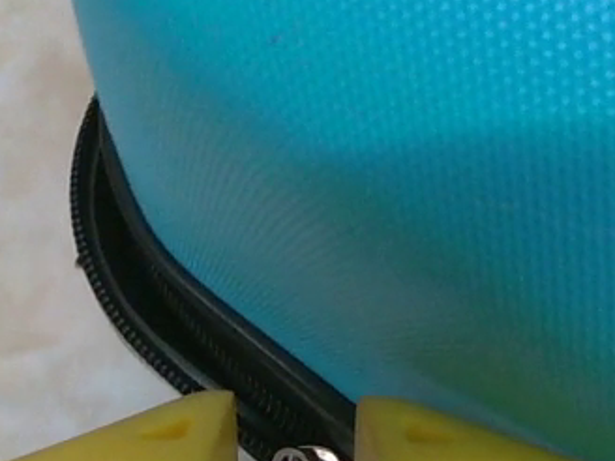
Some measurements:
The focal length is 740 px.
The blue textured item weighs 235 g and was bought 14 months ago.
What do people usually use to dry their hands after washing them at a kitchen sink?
A towel
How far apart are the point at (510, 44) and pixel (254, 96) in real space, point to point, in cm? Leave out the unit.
2.5
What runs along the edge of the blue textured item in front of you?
A black zipper
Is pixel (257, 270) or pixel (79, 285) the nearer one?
pixel (257, 270)
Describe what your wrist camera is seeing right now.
A close-up of a textured blue case with an open black zipper along its edge, resting on a pale surface, with yellow gripper fingers at the bottom of the view.
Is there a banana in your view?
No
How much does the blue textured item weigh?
235 g
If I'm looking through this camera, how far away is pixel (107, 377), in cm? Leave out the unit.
23.5
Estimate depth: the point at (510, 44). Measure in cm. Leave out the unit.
5.5
